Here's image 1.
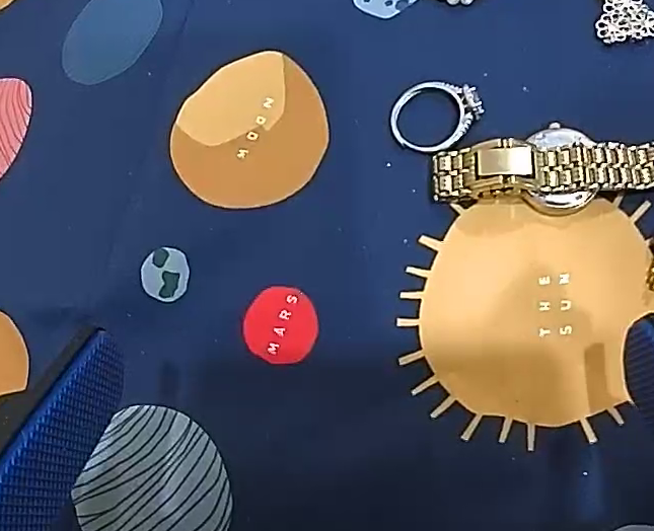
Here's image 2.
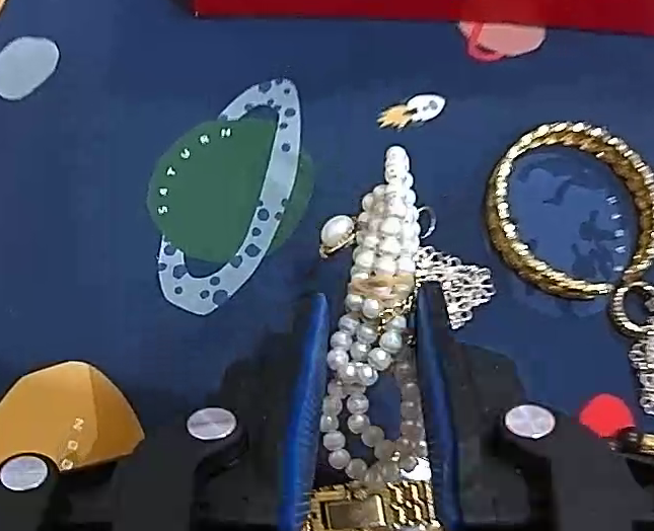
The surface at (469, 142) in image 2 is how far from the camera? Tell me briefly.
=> Estimated at 18.5 centimetres.
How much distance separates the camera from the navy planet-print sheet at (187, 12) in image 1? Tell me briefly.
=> Depth: 18.9 centimetres.
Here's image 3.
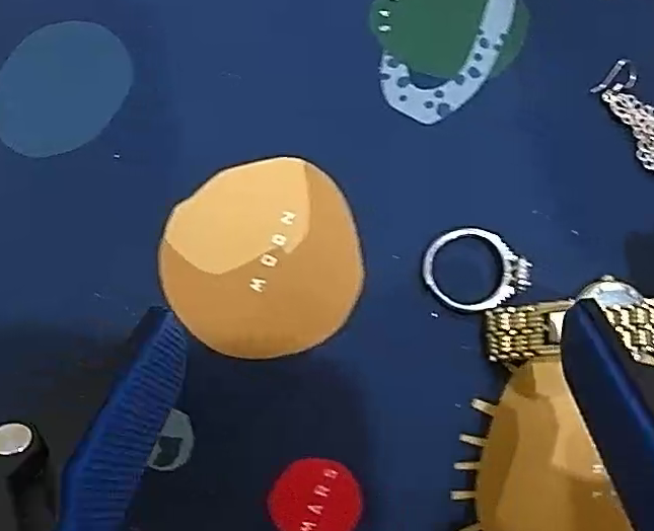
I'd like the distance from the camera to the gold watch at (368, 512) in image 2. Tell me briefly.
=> 14.0 centimetres or so.
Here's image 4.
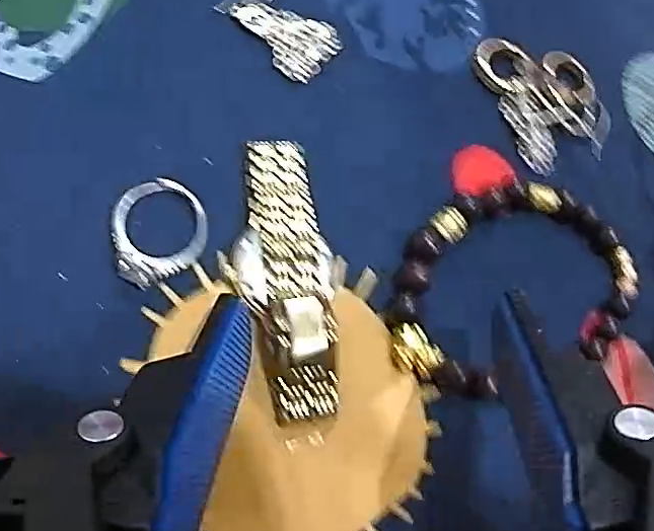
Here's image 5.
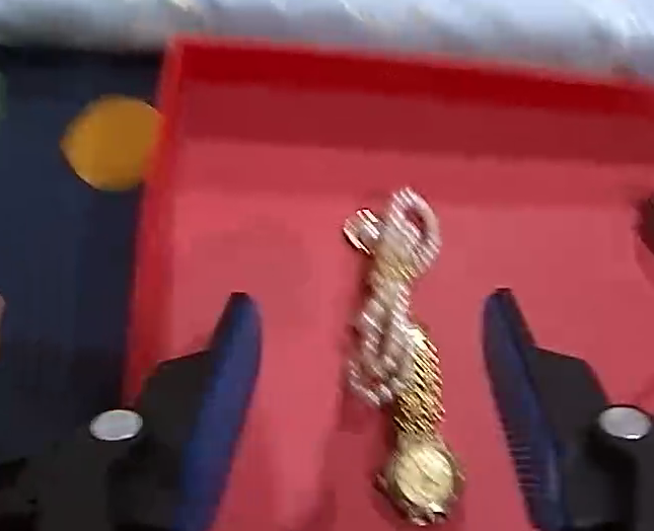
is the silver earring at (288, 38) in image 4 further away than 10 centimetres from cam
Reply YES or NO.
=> YES.
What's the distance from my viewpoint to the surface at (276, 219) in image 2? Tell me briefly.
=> 17.0 centimetres, roughly.
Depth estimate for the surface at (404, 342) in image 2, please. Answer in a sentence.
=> The depth is 11.9 centimetres.
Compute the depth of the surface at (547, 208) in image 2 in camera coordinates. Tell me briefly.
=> Estimated at 18.2 centimetres.
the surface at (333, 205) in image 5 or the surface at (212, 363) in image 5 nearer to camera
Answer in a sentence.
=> It's the surface at (212, 363) in image 5.
